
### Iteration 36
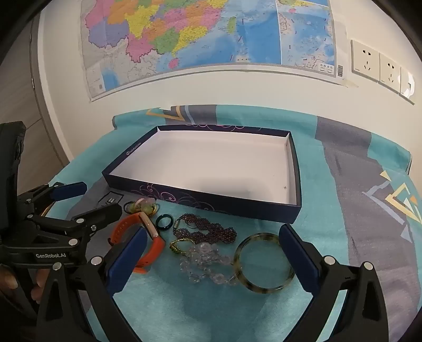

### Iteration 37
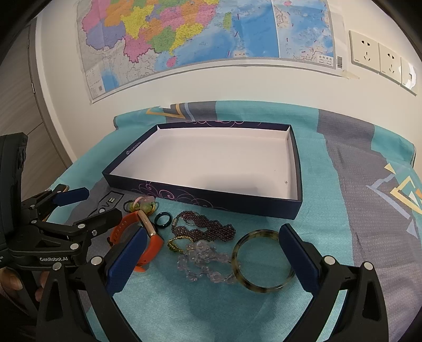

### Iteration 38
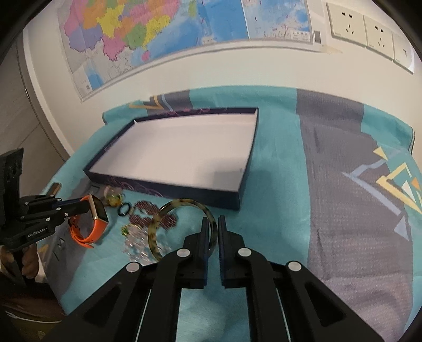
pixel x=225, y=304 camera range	10 centimetres
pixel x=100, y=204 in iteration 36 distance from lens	22 centimetres
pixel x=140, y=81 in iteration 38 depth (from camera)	39 centimetres
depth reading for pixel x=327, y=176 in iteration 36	21 centimetres
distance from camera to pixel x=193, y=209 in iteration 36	20 centimetres
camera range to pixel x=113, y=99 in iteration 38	47 centimetres
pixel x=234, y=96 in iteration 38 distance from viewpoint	33 centimetres
